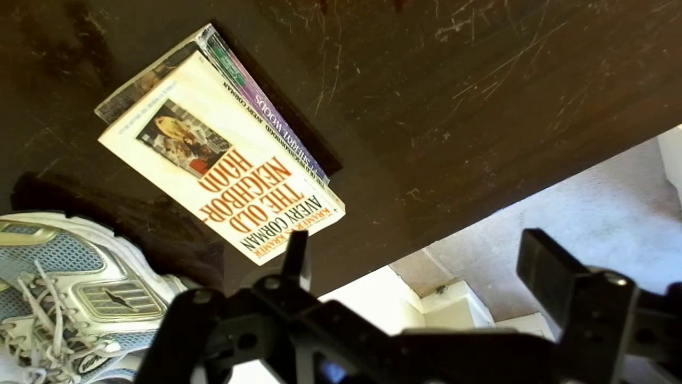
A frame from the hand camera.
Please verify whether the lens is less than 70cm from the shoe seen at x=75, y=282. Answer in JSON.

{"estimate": true}

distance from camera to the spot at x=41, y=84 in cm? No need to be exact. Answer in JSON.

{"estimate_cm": 33}

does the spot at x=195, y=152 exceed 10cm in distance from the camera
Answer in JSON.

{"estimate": true}

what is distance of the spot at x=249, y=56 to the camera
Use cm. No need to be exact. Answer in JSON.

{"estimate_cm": 32}

